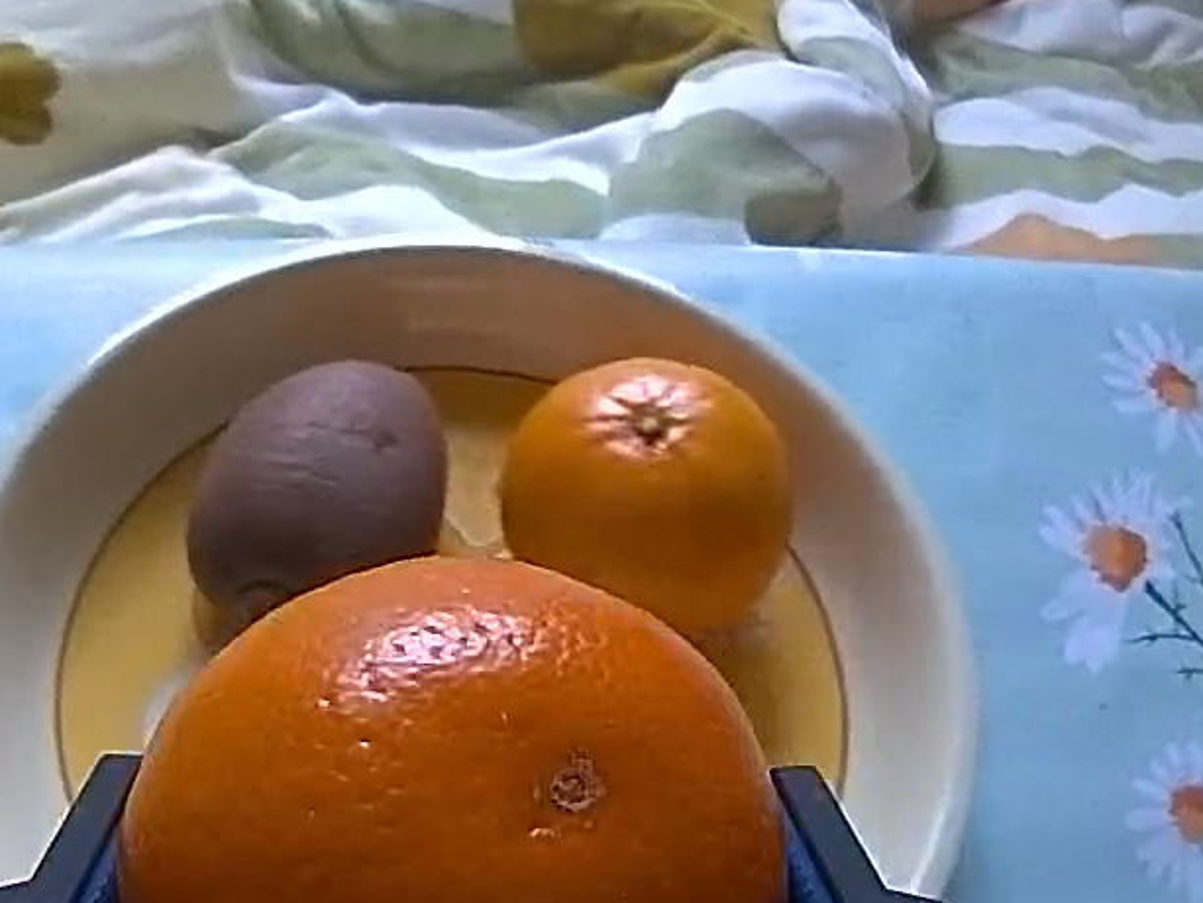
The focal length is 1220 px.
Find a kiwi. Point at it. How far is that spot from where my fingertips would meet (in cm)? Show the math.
Where the fingertips would meet: at (460, 790), depth: about 13.1 cm
Kiwi: at (324, 483), depth: about 22.7 cm
Forward = object depth - fingertip depth = 22.7 - 13.1 = 9.6 cm
Right of the fingertips: about -2.6 cm
Down from the fingertips: about -3.3 cm
Distance = sqrt(forward^2 + right^2 + down^2) = sqrt(9.6^2 + (-2.6)^2 + (-3.3)^2) = 10.5 cm
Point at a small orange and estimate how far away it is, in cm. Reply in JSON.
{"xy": [454, 854], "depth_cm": 8.2}
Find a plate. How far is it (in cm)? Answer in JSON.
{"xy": [432, 305], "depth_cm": 28.3}
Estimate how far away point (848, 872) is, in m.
0.10
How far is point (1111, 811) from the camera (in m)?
0.24
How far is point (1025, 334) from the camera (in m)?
0.33
